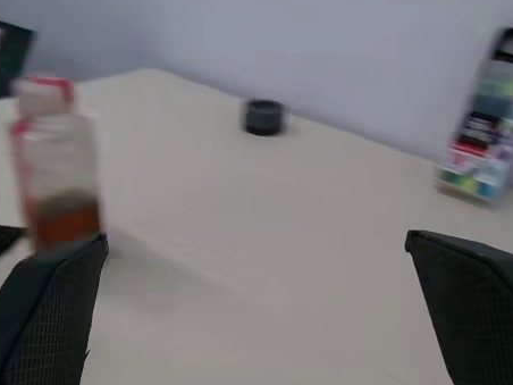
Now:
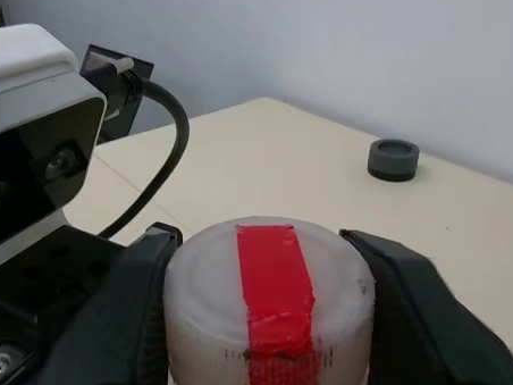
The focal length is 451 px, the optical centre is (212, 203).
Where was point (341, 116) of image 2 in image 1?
[220, 84]
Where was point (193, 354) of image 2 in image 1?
moved
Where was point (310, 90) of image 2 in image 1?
[191, 60]
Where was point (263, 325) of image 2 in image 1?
moved
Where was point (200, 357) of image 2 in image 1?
moved
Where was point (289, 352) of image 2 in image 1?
moved
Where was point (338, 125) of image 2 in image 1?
[218, 92]
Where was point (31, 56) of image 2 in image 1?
out of view
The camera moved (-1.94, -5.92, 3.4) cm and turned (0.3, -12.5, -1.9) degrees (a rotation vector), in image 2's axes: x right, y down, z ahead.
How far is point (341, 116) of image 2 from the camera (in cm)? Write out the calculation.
Match in image 1: (220, 84)
Lens distortion: small
With the camera's turn undone = (220, 84) rotated by (-0.3, 12.5, 1.9) degrees = (324, 85)
Parallax in y = 85 - 116 = -31 px
Pixels from centre = 85 - 203 = -118 px
Depth = (focal length * move down - pixels from centre * move ahead) / parallax = (451 * (-5.92) - (-118) * 3.4) / (-31) = (-2669.92 - (-401.2)) / (-31) = -2268.72 / (-31) = 73.2 cm
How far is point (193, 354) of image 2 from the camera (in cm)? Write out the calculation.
Match in image 1: it moved, so can't triangulate
Estimated depth ~ 7.3 cm
